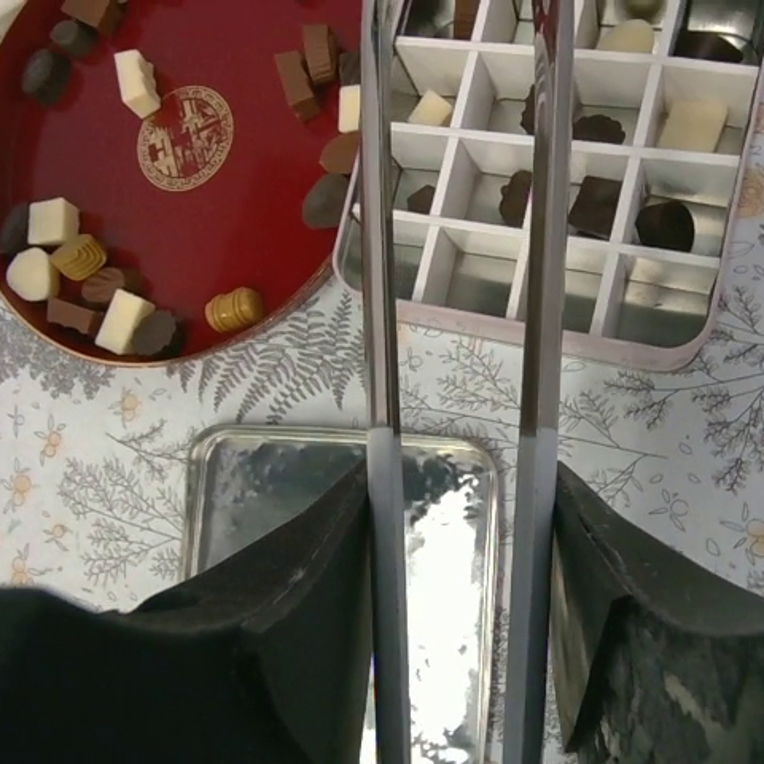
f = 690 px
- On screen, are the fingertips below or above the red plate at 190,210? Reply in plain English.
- In the camera image, the fingertips are below the red plate at 190,210.
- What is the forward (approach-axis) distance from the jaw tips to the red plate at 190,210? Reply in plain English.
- The gripper's remaining advance to be level with the red plate at 190,210 is 27.7 cm.
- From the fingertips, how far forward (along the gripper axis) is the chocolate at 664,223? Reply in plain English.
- The approach depth from the fingertips to the chocolate at 664,223 is about 18.0 cm.
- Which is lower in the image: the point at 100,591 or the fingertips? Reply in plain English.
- The point at 100,591 is lower in the image.
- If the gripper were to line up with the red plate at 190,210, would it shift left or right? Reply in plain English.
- Measured against the claw, the red plate at 190,210 lies left.
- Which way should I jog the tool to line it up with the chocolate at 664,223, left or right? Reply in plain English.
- The chocolate at 664,223 lies to the gripper's right.
